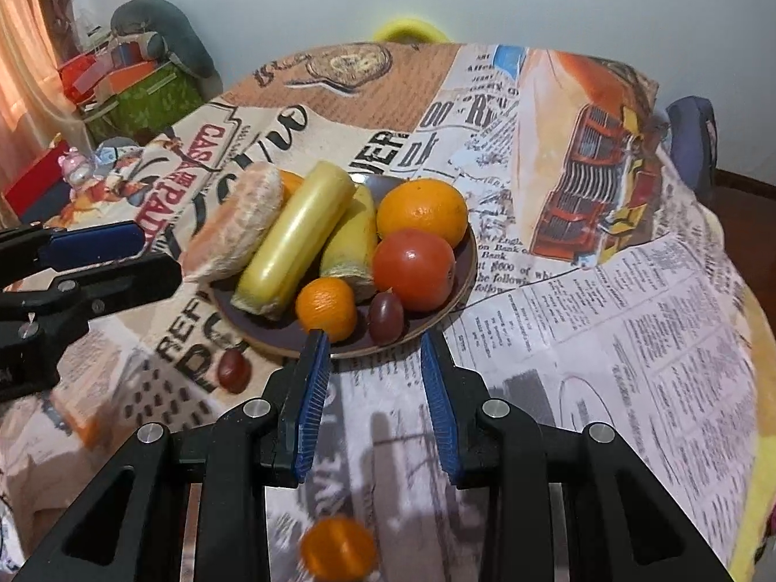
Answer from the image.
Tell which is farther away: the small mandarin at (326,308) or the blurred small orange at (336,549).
The small mandarin
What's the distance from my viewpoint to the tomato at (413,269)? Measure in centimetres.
About 19 cm
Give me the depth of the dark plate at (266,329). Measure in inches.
About 8 in
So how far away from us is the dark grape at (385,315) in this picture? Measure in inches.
About 7 in
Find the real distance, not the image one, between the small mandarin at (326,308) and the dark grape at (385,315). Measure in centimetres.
About 3 cm
